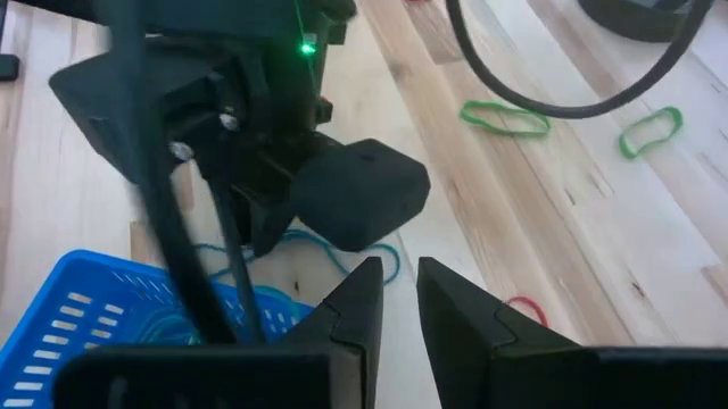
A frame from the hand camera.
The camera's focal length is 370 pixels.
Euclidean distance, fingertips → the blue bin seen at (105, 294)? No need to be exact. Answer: Looks like 18 cm.
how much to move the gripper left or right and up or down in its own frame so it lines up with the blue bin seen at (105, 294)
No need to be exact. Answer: It's 16 cm to the left and 6 cm down in the gripper's frame.
